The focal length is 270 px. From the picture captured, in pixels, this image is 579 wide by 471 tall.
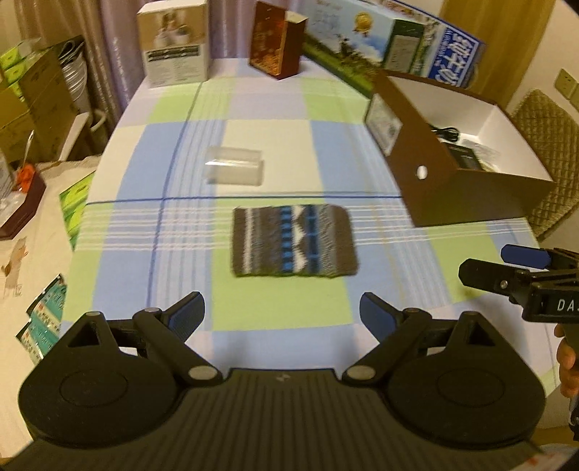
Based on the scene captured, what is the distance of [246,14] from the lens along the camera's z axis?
1048mm

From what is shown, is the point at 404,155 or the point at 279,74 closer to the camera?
the point at 404,155

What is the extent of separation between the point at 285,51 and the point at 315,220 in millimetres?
388

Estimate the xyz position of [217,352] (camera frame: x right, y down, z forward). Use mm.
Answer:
(-66, 121, 245)

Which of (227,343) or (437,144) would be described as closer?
(227,343)

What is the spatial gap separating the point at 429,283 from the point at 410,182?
14.5 centimetres

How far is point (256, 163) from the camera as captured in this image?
35.7cm

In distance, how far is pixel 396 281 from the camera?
1.008 feet

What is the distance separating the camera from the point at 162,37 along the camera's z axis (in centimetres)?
38.4

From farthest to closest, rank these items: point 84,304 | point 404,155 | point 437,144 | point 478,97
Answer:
point 478,97
point 404,155
point 437,144
point 84,304

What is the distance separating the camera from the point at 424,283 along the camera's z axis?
0.31m

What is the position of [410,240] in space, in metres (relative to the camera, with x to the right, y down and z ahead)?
(0.174, 0.013, 0.344)

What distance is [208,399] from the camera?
5.0 cm

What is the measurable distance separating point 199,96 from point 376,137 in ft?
1.14

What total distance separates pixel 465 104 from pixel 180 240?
0.60 meters

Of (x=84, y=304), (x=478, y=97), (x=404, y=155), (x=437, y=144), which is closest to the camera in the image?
(x=84, y=304)

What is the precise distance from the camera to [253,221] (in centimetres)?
31.4

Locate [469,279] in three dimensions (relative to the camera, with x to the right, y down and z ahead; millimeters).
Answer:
(128, 33, 152)

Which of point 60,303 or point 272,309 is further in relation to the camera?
point 60,303

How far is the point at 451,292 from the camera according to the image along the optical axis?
0.30 metres

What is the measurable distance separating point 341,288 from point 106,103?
1.65 metres

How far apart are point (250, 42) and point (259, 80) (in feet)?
0.36

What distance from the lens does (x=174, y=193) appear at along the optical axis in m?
0.34
